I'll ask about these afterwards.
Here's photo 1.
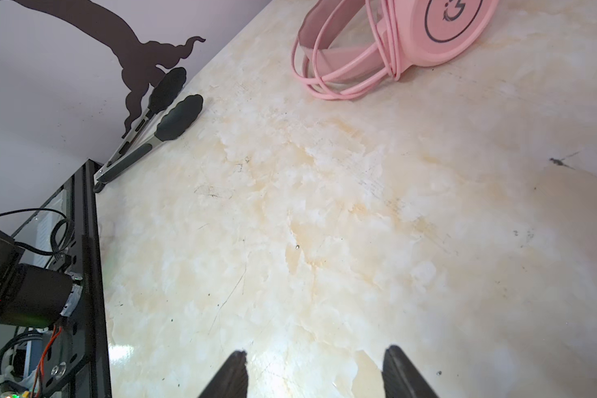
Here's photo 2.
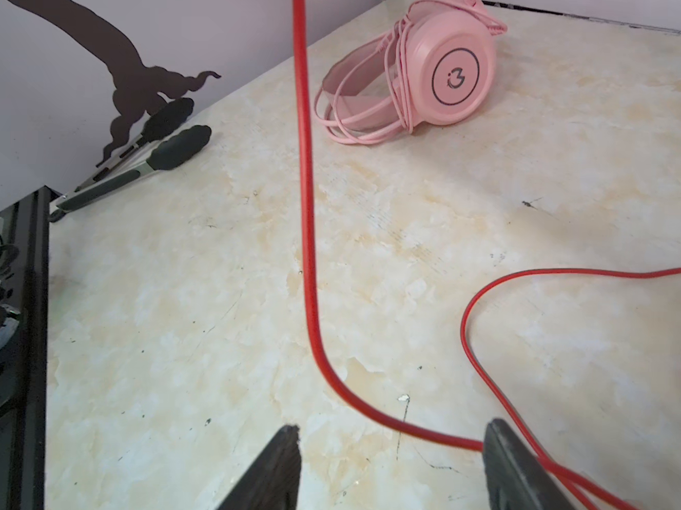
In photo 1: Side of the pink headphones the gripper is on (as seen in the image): left
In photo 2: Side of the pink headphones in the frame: right.
